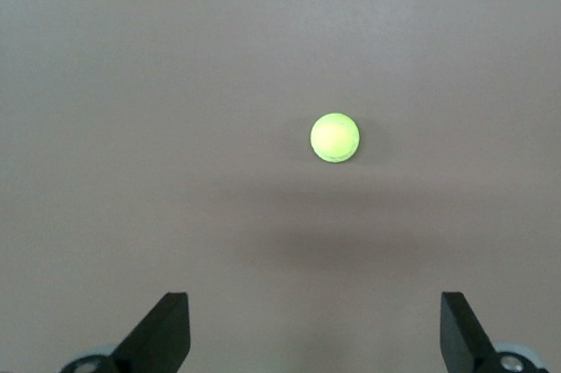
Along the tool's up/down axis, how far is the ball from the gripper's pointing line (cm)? up: 2.8
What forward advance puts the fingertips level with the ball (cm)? 40.3
